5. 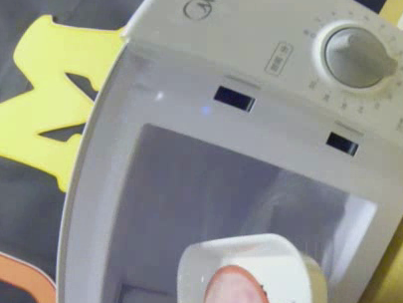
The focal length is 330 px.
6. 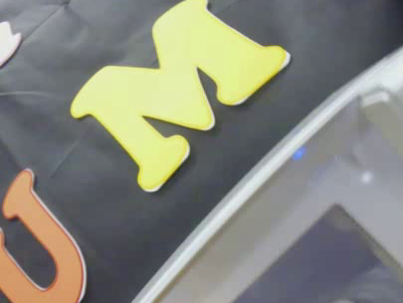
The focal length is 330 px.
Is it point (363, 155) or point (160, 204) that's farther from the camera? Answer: point (160, 204)
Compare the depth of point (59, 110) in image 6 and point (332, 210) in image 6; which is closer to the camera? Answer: point (332, 210) in image 6
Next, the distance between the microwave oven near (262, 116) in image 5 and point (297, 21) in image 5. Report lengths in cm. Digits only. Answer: 6.9
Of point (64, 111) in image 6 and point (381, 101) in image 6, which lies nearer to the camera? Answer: point (381, 101) in image 6
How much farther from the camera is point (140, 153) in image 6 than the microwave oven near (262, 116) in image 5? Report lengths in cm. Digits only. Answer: 41.6
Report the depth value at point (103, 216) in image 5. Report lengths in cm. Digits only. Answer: 19.1
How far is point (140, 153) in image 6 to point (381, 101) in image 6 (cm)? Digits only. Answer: 53.0
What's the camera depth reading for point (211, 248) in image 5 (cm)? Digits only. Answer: 22.8
